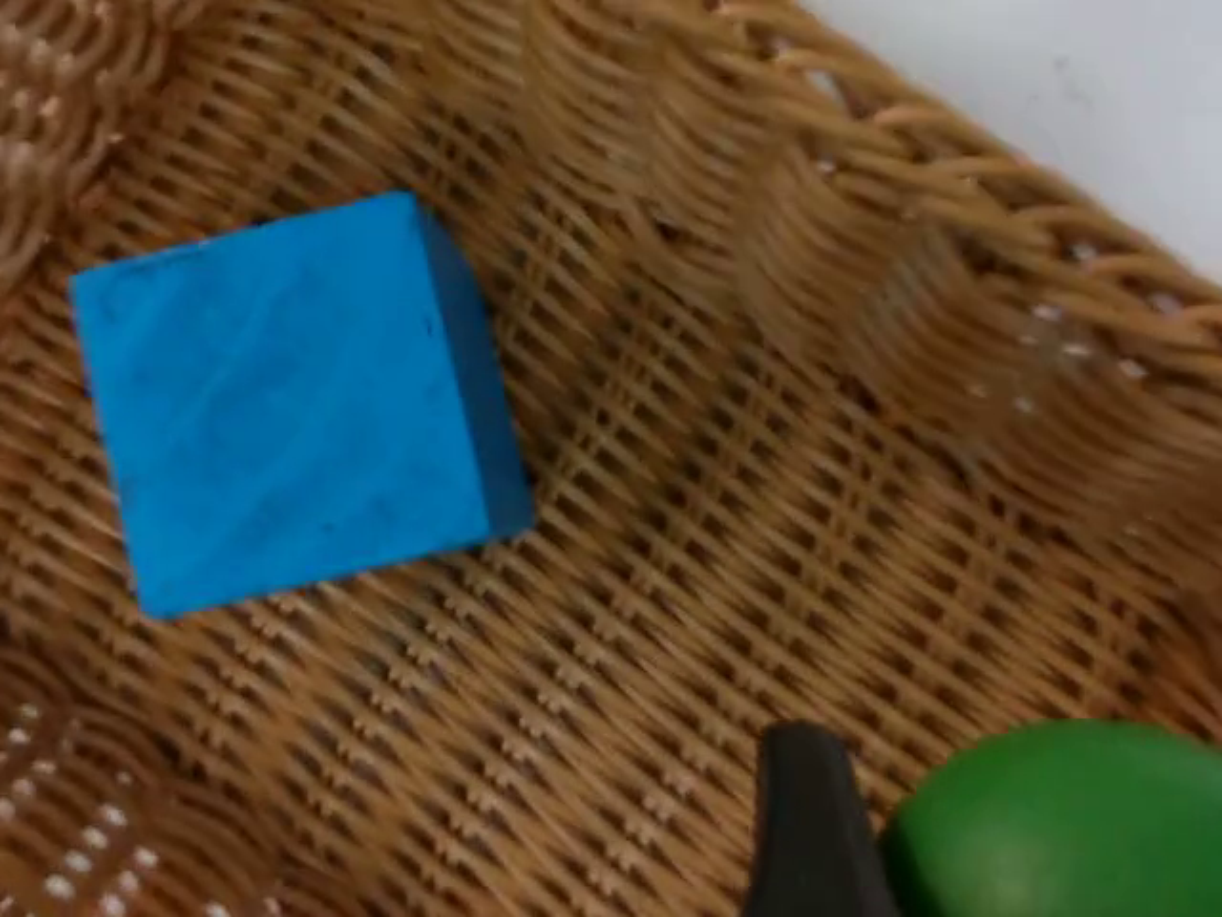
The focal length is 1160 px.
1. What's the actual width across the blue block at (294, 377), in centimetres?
Approx. 6.3 centimetres
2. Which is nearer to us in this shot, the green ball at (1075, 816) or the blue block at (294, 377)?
The green ball
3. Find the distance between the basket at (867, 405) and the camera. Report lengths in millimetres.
Approx. 206 millimetres
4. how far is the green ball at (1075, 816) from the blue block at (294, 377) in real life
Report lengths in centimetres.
Approx. 11.0 centimetres
